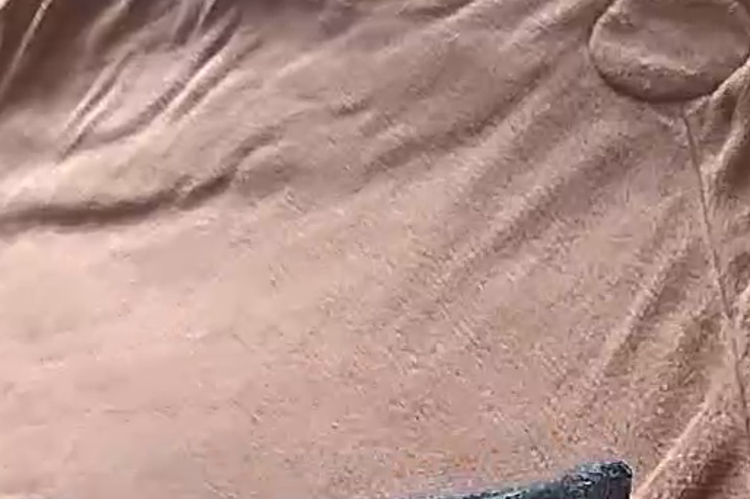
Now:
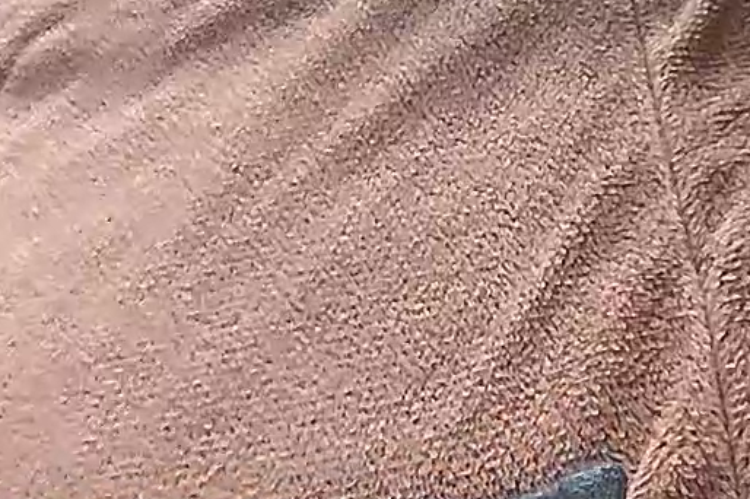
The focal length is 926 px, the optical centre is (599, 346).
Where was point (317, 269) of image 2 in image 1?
[486, 318]
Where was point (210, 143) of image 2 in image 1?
[405, 235]
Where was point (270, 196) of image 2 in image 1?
[452, 271]
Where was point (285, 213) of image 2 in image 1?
[463, 282]
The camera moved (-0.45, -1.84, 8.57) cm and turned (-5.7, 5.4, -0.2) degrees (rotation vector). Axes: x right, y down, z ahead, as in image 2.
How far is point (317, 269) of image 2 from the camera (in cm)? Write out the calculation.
Same point in image 1: (486, 318)
Lens distortion: too large to triangulate
Estimated depth ≈ 15.0 cm
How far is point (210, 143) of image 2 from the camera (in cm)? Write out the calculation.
Same point in image 1: (405, 235)
Lens distortion: too large to triangulate
Estimated depth ≈ 16.7 cm
